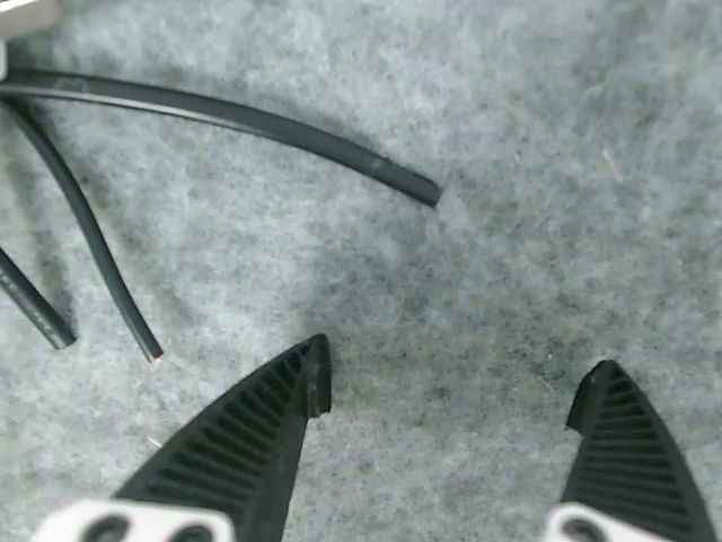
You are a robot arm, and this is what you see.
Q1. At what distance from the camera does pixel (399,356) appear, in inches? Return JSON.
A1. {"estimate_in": 4.8}

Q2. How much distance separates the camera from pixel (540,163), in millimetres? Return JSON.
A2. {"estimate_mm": 113}

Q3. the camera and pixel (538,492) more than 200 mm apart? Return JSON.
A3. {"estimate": false}

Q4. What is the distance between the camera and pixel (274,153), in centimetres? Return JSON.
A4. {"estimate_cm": 11.0}

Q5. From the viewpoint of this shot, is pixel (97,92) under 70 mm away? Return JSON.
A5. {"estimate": false}

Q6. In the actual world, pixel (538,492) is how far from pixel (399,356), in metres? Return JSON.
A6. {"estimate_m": 0.052}

